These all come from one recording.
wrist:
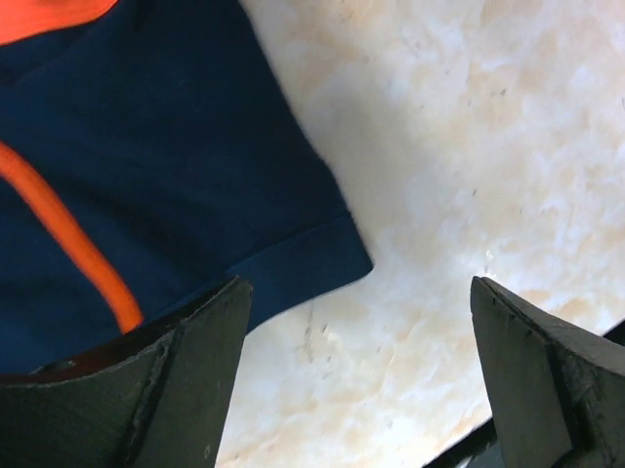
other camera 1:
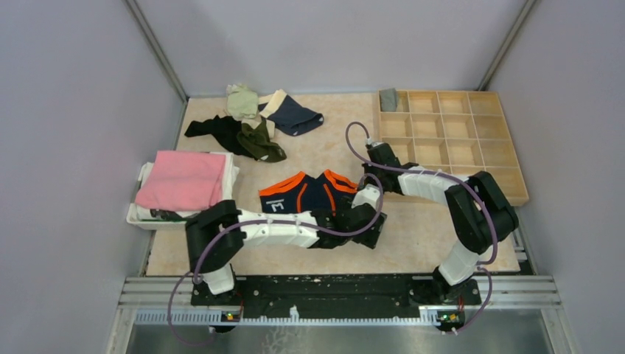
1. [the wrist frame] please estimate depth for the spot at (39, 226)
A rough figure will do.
about 0.19 m
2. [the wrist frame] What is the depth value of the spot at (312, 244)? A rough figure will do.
about 0.19 m
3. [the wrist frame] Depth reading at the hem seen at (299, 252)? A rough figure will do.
about 0.19 m
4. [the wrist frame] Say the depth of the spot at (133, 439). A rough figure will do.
about 0.08 m
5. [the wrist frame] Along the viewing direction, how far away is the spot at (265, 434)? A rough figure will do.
about 0.21 m
